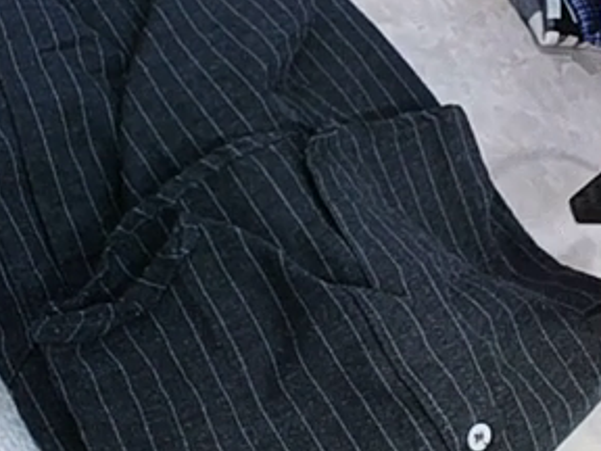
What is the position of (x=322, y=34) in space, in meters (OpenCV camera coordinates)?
(0.013, -0.106, 0.403)

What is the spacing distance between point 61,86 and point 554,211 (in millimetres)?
277

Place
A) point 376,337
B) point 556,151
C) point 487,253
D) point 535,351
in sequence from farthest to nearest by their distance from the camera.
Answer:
point 556,151 > point 487,253 > point 535,351 > point 376,337

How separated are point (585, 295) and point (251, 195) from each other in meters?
0.17

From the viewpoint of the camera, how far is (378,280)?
0.961ft

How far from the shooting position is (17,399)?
0.846ft

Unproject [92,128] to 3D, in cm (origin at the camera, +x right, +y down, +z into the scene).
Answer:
(-9.2, -4.3, 31.5)

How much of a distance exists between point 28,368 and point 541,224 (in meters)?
0.28

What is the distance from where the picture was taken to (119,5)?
368 mm

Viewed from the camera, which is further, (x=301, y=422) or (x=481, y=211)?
(x=481, y=211)

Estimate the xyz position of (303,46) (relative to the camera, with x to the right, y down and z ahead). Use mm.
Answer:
(3, -98, 399)

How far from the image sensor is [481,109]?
43.1cm

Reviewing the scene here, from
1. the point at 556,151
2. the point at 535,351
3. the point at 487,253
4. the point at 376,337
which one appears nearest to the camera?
the point at 376,337

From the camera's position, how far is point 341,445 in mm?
277

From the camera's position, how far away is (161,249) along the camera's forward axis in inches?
11.15

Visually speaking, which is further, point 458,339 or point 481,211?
point 481,211

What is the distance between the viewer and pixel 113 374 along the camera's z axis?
254mm

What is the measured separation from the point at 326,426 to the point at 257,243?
0.251 feet

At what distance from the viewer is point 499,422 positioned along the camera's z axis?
28.7 centimetres

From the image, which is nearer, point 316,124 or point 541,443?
point 541,443

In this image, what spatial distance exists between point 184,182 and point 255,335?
67 mm

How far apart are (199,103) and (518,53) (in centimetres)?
25.2

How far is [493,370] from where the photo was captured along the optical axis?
0.29 meters
